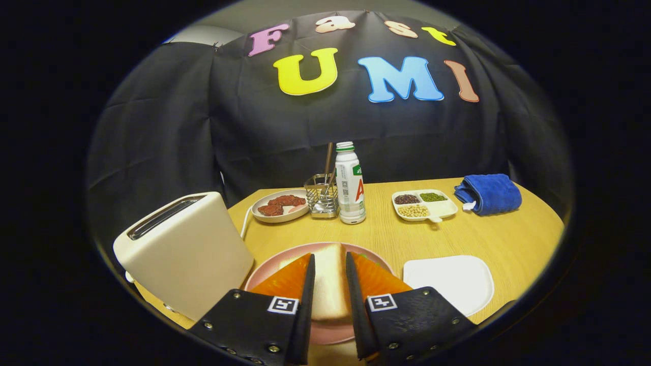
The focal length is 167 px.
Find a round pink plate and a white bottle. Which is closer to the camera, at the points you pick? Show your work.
Round pink plate: pixel (269, 269), depth ≈ 22.9 cm
White bottle: pixel (350, 183), depth ≈ 36.2 cm
Compare the depths: 22.9 < 36.2
Closer: round pink plate
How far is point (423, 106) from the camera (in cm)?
56.5
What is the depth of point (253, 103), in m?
0.678
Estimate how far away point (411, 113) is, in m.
0.592
